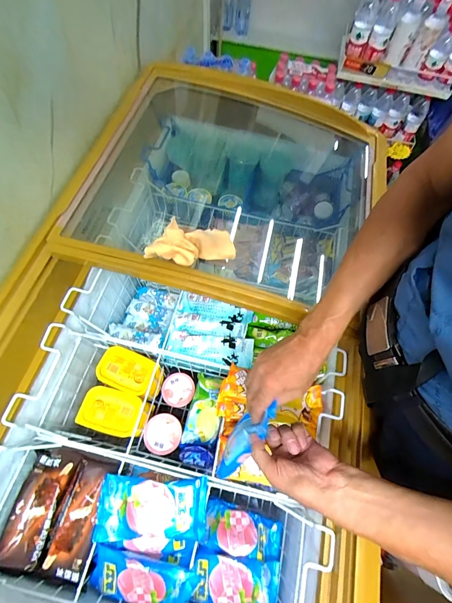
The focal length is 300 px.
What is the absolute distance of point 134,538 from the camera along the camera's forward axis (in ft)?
1.68

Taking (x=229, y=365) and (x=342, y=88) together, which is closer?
(x=229, y=365)

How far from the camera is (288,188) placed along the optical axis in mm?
924

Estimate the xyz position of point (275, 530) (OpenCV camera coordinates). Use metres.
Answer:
(0.103, 0.475, 0.616)

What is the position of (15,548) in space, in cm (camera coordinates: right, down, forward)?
(-36.7, 43.0, 51.7)

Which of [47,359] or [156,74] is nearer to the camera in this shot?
[47,359]

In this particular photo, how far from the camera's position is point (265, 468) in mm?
382

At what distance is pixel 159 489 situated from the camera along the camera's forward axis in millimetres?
531

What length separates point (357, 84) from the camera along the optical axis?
118.2 cm

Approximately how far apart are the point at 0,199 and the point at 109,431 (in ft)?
1.55

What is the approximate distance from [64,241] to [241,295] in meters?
0.33

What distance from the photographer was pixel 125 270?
51.7cm

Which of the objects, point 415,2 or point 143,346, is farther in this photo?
point 415,2

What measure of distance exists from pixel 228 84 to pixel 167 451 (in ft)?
2.95

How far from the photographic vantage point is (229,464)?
466 millimetres

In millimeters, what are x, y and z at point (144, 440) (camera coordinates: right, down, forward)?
(-180, 307, 654)

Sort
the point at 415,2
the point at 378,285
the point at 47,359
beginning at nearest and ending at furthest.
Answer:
the point at 378,285 < the point at 47,359 < the point at 415,2

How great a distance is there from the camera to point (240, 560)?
1.918ft

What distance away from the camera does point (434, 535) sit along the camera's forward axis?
0.939 feet

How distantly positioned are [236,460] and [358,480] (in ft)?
0.59

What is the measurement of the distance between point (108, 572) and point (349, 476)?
0.45 metres

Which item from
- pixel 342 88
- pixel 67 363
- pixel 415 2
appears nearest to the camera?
pixel 67 363

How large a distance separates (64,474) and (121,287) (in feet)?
1.47
